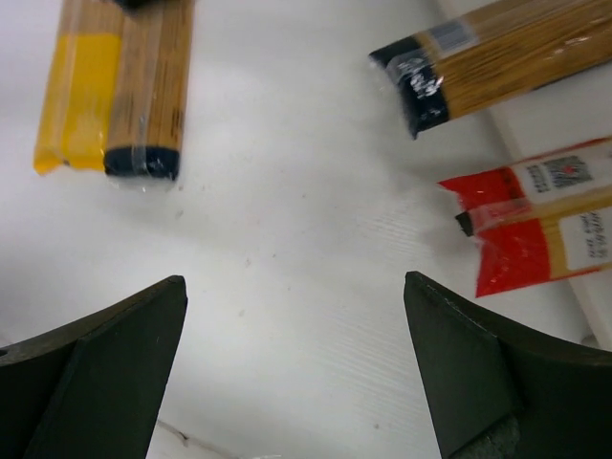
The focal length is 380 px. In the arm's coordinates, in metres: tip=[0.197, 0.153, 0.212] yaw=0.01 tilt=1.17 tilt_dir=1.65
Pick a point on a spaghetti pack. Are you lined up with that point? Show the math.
Spaghetti pack: pixel (536, 212)
Going straight down, the gripper lands at: (340, 316)
Gap right in the picture ≈ 0.135 m
Gap up in the picture ≈ 0.053 m
Picture right, in the arm's axes = (cos(yaw), sin(yaw)) = (cos(0.01), sin(0.01)) = (1.000, 0.010)
Picture up, in the arm's axes = (-sin(yaw), cos(yaw)) = (-0.010, 1.000)
Move = gap right × picture right + gap up × picture up = 0.135 × (1.000, 0.010) + 0.053 × (-0.010, 1.000) = (0.134, 0.054) m
Goal = tip + move = (0.197, 0.153) + (0.134, 0.054) = (0.331, 0.207) m
Distance to move = √(0.134² + 0.054²) = 0.144 m
Lined up (within 0.02 m)? 0.144 ≥ 0.02, so no
